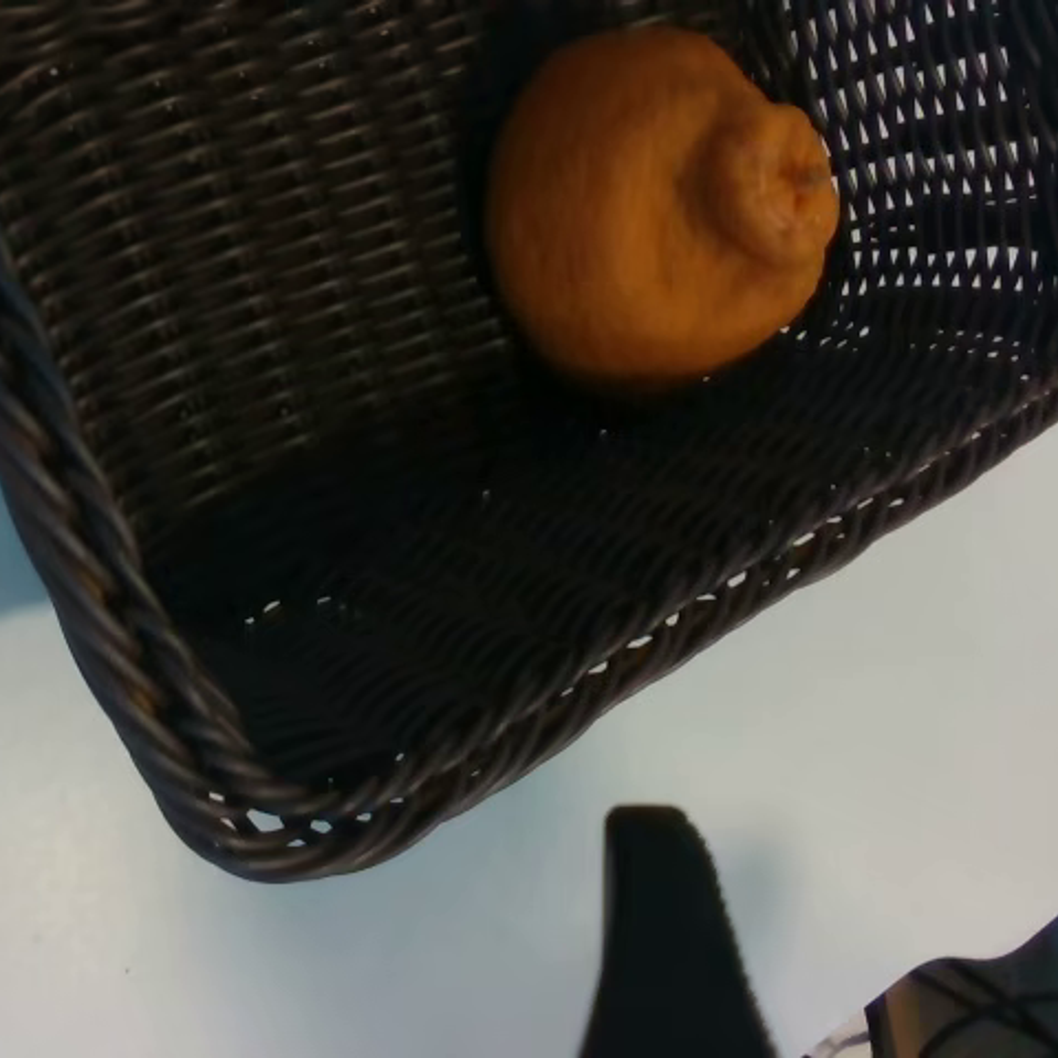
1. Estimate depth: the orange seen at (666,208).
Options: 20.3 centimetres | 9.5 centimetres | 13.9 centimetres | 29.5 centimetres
29.5 centimetres
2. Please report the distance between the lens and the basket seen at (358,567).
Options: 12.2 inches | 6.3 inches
12.2 inches
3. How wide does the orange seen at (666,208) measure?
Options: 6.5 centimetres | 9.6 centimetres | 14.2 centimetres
9.6 centimetres
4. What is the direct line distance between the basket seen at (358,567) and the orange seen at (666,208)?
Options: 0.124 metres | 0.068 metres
0.124 metres
